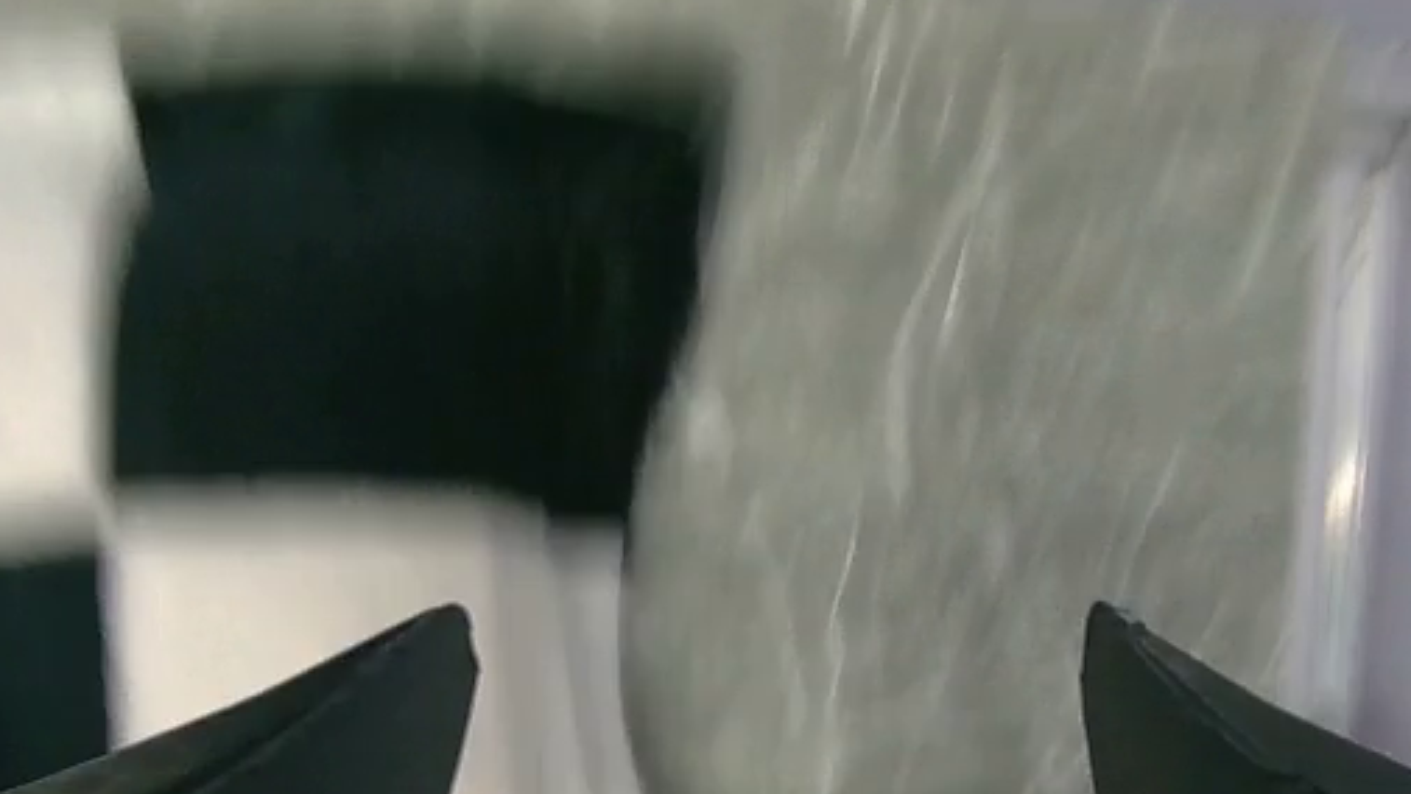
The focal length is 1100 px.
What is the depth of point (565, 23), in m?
0.29
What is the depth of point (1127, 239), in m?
0.34
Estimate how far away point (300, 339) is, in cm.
26.8
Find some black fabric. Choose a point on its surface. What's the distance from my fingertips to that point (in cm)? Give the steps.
Where the fingertips would meet: pixel (771, 637), depth ~ 14.9 cm
Black fabric: pixel (392, 280), depth ~ 27.6 cm
Ahead = object depth - fingertip depth = 27.6 - 14.9 = 12.7 cm
Right of the fingertips ~ -10.0 cm
Down from the fingertips ~ -7.4 cm
Straight-line distance = sqrt(ahead**2 + right**2 + down**2) = sqrt(12.7**2 + (-10.0)**2 + (-7.4)**2) = 17.8 cm
